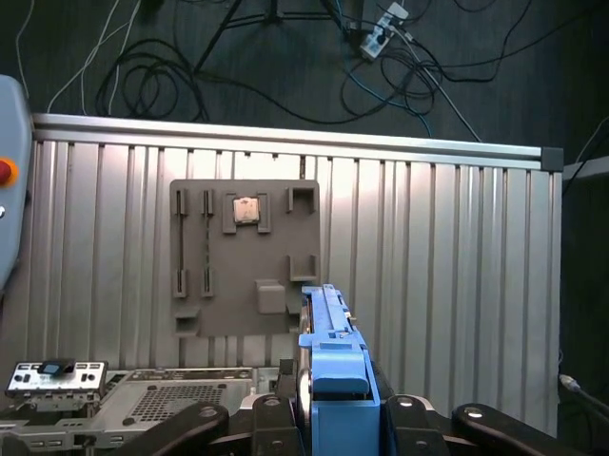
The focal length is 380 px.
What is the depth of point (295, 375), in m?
0.13
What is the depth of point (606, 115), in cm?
156.3
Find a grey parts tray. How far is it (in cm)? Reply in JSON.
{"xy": [244, 235], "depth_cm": 52.6}
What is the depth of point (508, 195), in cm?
58.6
